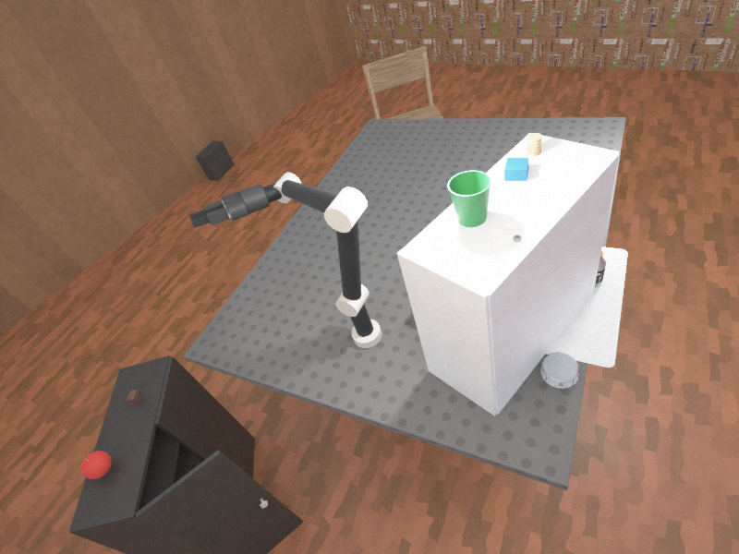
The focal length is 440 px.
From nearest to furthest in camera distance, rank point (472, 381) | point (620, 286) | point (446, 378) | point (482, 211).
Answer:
point (482, 211) → point (472, 381) → point (446, 378) → point (620, 286)

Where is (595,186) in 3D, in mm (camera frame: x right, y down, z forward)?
(455, -183, 883)

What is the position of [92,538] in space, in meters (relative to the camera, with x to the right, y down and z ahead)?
(-0.818, 0.774, 1.295)

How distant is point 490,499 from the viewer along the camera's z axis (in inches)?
67.05

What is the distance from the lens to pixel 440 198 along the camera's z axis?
1665 mm

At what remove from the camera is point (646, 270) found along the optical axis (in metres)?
2.247

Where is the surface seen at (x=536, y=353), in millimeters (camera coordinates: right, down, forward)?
(405, 185, 1063)

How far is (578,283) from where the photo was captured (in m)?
1.076

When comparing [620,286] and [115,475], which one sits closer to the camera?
[620,286]

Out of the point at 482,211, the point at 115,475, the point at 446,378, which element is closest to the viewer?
the point at 482,211

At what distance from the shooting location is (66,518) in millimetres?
2074

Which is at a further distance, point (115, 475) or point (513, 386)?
point (115, 475)

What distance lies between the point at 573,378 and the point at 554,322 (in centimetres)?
13.5

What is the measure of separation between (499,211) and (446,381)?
0.476 m

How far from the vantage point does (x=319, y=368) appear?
1.262m

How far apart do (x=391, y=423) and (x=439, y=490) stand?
0.865 m

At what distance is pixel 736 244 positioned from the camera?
2227 millimetres

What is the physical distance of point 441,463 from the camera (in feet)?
6.034

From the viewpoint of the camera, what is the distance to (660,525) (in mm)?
1521

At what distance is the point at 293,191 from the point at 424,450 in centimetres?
128.5

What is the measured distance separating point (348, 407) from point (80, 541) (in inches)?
67.85

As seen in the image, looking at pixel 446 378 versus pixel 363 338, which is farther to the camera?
pixel 363 338

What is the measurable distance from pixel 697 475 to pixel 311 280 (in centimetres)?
156.8
